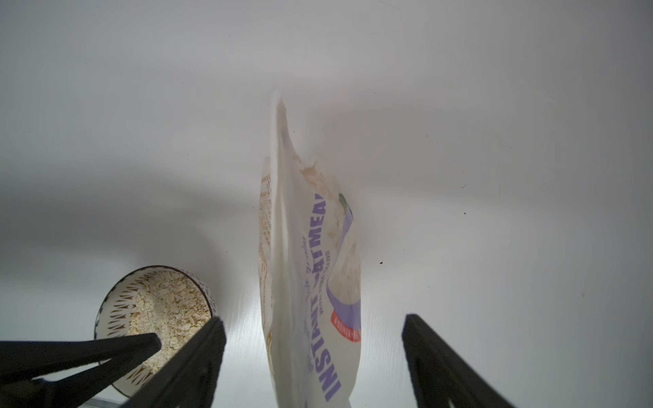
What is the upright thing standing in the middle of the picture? It is a paper packet with purple lettering on it.
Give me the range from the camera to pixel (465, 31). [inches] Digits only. 11.7
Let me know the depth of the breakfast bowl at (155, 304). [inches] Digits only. 10.0
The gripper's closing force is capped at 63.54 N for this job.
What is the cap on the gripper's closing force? The closing force is capped at 63.54 N.
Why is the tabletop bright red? It isn't red; it's whitish-grey.
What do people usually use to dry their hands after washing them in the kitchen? A towel
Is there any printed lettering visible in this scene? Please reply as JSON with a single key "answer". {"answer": "yes"}
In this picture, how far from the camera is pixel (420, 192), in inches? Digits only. 10.7
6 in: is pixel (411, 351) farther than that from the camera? no
